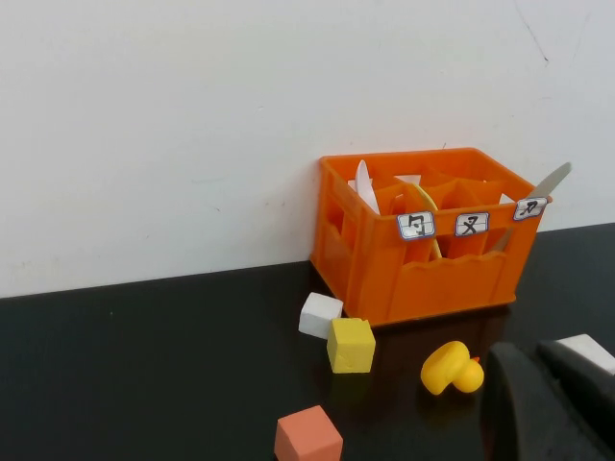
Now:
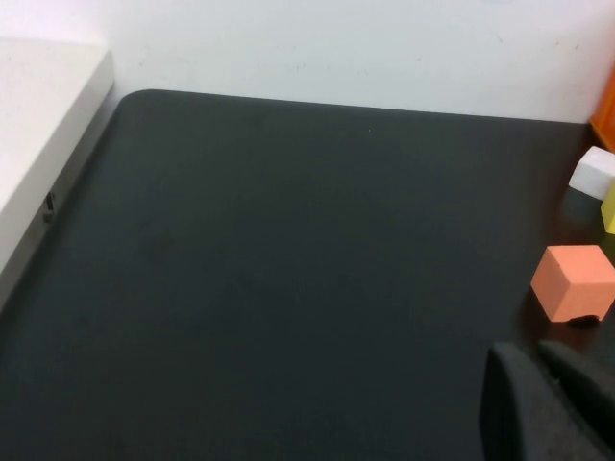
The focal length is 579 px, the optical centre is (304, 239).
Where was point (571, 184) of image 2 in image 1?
[300, 330]
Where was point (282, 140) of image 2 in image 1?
[17, 348]
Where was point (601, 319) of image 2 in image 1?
out of view
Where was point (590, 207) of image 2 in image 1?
[319, 346]
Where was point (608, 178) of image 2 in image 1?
[327, 321]
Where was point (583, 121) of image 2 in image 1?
[306, 258]
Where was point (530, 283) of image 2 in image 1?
[274, 451]
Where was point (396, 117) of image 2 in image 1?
[139, 291]
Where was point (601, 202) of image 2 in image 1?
[326, 341]
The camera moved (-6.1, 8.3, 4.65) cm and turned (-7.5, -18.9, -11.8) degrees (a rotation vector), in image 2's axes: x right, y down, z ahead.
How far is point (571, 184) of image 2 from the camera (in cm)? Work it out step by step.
Match in image 1: (300, 330)
Lens distortion: small
Without the rotation = (300, 330) rotated by (7.5, 18.9, 11.8) degrees = (484, 273)
Shift in y = 273 − 184 = 89 px
Pixels from centre = 273 − 239 = 34 px
Depth = (focal length × move down − pixels from centre × move ahead) ÷ shift = (579 × 8.3 − 34 × 4.65) ÷ 89 = (4805.7 − 158.1) ÷ 89 = 4647.6 ÷ 89 = 52.2 cm
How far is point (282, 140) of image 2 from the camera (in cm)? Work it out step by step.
Match in image 1: (17, 348)
Lens distortion: small
Without the rotation = (17, 348) rotated by (7.5, 18.9, 11.8) degrees = (222, 228)
Shift in y = 228 − 140 = 88 px
Pixels from centre = 228 − 239 = -11 px
Depth = (focal length × move down − pixels from centre × move ahead) ÷ shift = (579 × 8.3 − (-11) × 4.65) ÷ 88 = (4805.7 − (-51.15)) ÷ 88 = 4856.85 ÷ 88 = 55.2 cm
